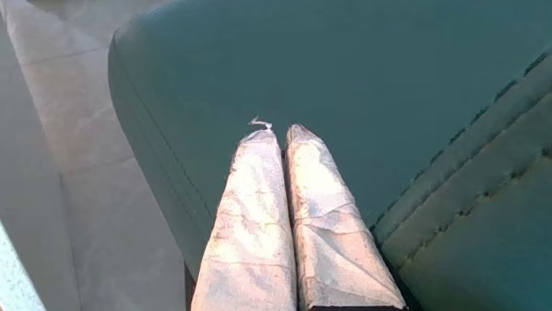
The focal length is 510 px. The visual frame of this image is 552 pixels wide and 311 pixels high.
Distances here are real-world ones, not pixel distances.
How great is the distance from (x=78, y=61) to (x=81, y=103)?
223 millimetres

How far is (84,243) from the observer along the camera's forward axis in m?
0.98

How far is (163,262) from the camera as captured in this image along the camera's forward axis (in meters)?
0.95

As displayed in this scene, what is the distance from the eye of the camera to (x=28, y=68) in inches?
57.44

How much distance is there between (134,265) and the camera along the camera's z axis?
3.084 feet

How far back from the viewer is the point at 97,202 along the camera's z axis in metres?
1.06

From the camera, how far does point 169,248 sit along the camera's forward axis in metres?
0.97

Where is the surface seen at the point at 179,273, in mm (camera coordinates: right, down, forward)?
(-179, 221, 927)

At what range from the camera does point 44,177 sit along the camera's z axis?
87.2 cm

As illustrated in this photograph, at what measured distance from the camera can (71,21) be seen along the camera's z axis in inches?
66.13

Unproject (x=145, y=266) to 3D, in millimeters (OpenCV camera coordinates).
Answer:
(-246, 211, 938)
